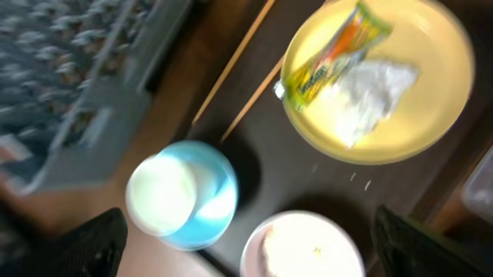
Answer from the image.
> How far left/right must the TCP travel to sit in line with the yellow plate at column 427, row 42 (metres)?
right 0.190
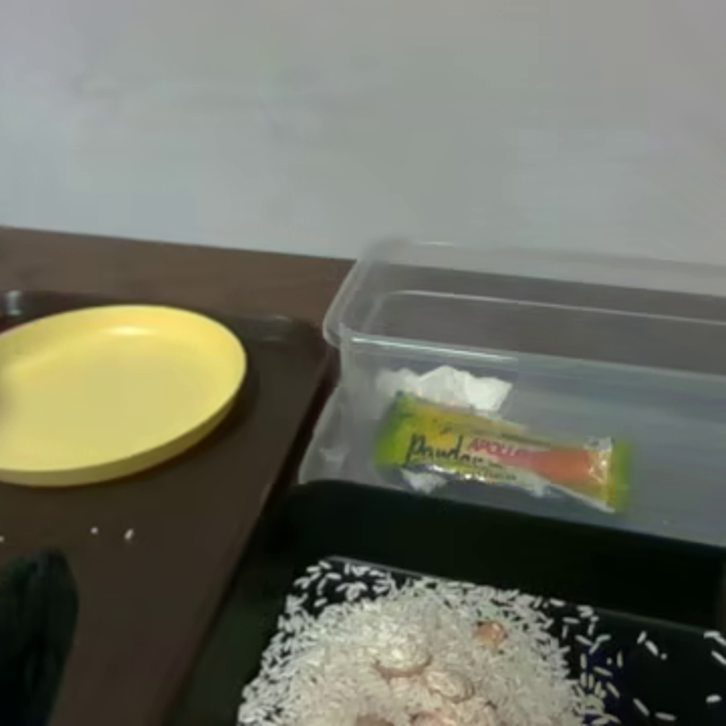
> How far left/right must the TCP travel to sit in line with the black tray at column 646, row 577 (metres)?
right 0.111
